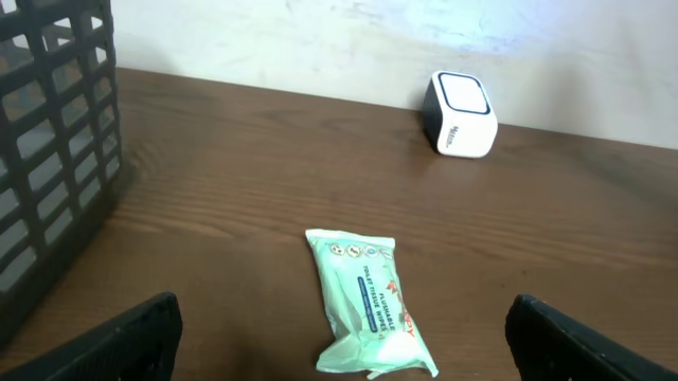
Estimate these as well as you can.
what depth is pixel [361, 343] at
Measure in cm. 22.9 centimeters
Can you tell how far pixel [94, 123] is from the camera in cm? 25.1 centimeters
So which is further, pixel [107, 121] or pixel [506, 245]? pixel [506, 245]
